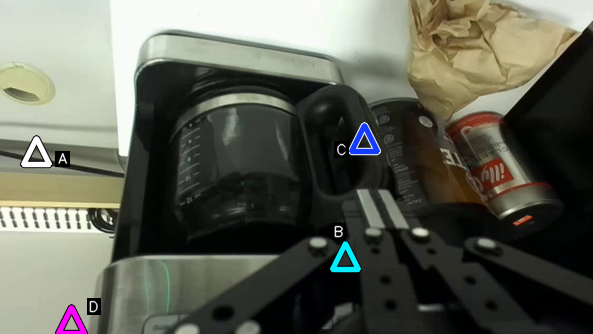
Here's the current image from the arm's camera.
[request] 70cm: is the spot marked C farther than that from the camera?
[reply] no
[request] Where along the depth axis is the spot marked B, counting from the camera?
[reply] 12.4cm
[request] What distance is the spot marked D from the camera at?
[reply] 68.5cm
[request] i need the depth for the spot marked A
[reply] 58.6cm
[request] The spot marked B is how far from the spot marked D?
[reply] 73.8cm
